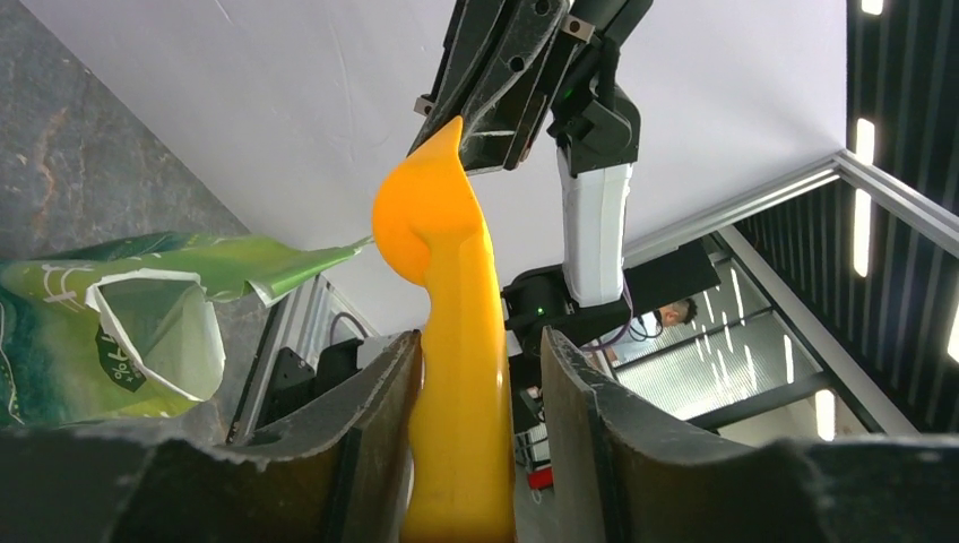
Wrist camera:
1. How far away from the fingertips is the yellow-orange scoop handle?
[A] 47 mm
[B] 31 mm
A
